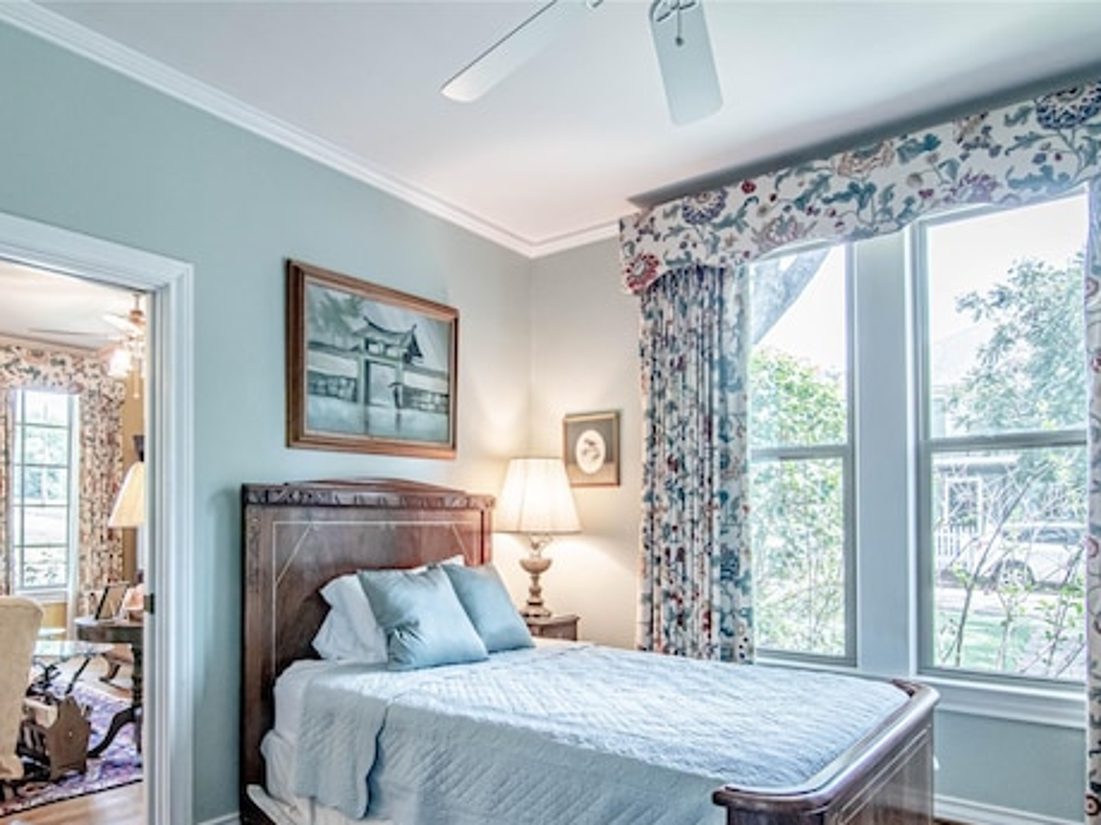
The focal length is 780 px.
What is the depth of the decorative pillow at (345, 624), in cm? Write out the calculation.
Endpoints: (349, 573), (349, 663)
Physical span ≈ 35.7 cm
Apparent span = 663 - 573 = 90 px
Depth = focal length × physical span / apparent span = 780 × 35.7 / 90 = 309.4 cm
